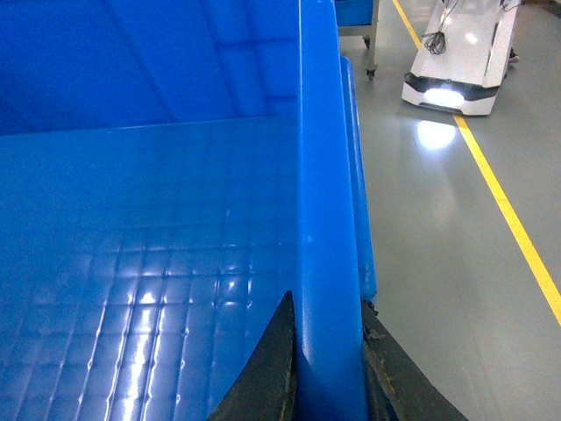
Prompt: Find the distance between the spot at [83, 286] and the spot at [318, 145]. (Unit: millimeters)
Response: Just about 249 mm.

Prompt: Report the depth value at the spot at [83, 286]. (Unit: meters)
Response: Roughly 0.274 m.

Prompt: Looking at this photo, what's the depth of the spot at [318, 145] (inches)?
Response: Estimated at 4.2 in.

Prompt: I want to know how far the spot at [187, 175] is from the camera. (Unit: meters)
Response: It's roughly 0.307 m from the lens.

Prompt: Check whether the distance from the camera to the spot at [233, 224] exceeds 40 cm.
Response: no

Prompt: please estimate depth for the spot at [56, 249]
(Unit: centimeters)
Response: It's roughly 29.2 cm from the lens.

